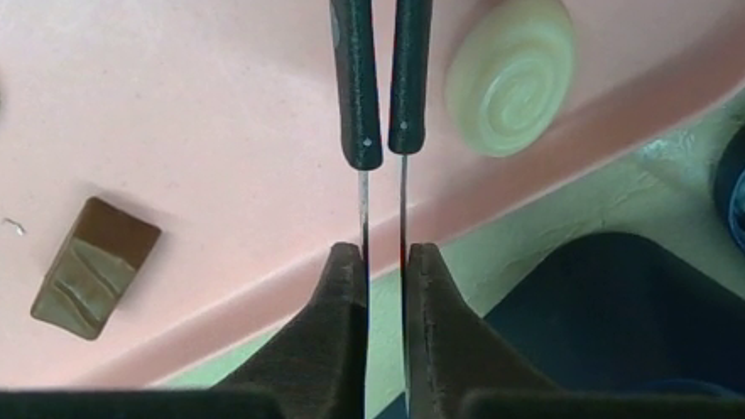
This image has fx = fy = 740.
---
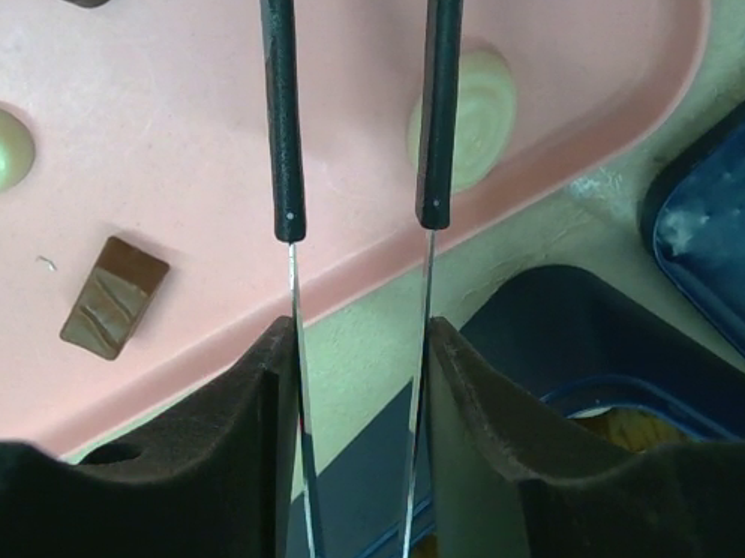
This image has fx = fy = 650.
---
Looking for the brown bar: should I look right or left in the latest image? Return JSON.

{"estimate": "left"}

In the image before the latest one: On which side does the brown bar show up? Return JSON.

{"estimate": "left"}

